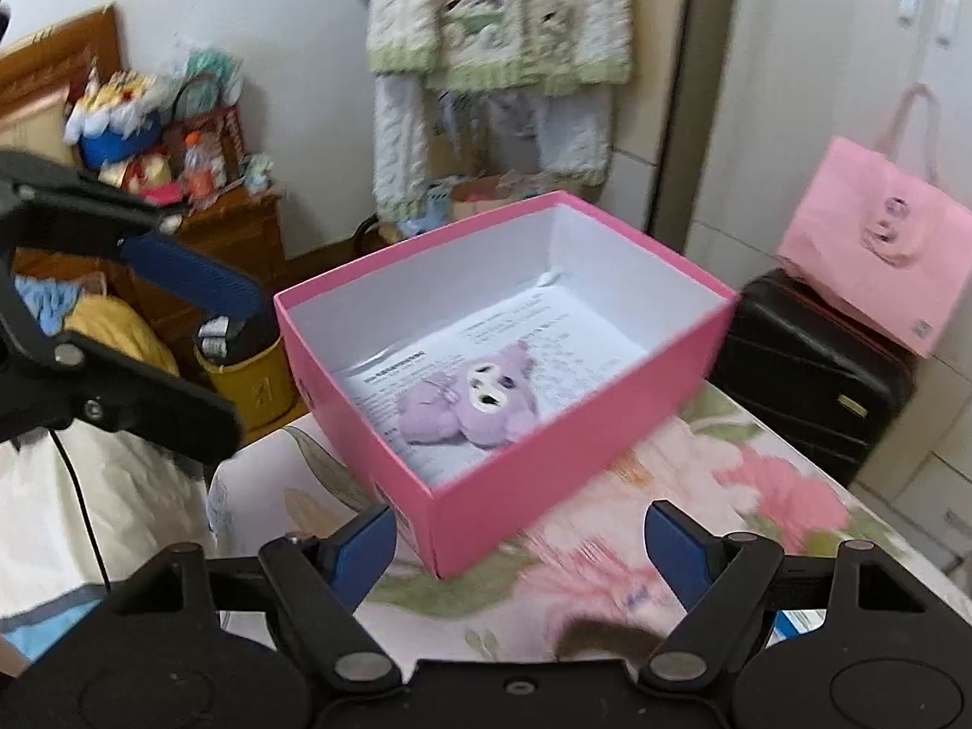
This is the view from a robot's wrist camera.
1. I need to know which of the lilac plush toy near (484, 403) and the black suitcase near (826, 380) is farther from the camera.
The black suitcase is deeper.
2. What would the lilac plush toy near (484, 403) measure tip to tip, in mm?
Estimated 101 millimetres.
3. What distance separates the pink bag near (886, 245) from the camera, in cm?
I'd say 67.0 centimetres.
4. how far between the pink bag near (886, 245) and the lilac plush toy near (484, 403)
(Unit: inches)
approx 28.0 inches
